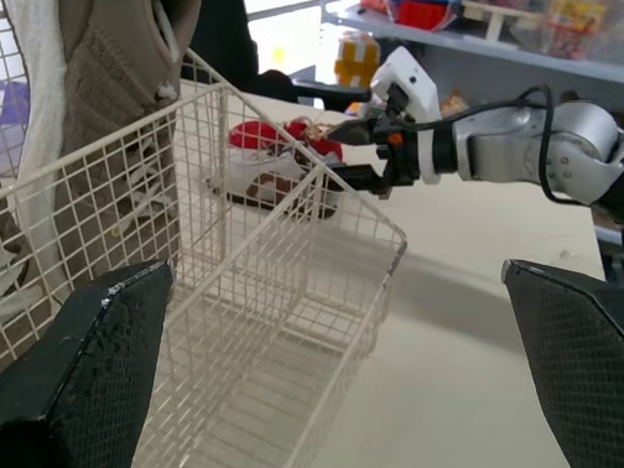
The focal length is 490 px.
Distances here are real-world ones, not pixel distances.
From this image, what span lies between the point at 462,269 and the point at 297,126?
0.776 feet

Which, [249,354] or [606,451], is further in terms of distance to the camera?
[249,354]

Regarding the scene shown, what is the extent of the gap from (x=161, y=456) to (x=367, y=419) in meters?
0.137

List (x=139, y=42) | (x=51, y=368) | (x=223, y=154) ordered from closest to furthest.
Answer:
(x=51, y=368) → (x=139, y=42) → (x=223, y=154)

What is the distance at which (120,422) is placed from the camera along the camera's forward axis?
73 mm

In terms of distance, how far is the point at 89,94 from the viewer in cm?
24.6

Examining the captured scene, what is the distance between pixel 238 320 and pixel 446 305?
0.182m

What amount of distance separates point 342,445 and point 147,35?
0.878 feet

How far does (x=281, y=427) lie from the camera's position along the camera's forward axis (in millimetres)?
322

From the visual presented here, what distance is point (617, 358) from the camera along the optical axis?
66 mm

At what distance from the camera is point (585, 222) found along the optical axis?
1.924 ft

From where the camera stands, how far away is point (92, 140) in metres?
0.262

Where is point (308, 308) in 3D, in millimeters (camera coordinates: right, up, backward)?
(-2, -62, -410)

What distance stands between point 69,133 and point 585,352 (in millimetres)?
260

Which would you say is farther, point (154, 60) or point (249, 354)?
point (249, 354)

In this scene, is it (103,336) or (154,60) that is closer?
(103,336)

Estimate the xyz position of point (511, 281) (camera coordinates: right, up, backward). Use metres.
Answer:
(0.041, -0.010, -0.101)

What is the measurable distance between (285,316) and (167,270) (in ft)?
1.012

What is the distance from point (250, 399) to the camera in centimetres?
33.6

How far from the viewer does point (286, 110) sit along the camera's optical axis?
2.452ft

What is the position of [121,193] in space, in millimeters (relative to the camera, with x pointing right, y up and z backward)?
(-111, 24, -284)

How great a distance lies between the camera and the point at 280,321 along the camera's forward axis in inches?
15.66

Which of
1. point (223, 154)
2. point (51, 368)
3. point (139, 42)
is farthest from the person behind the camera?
point (223, 154)
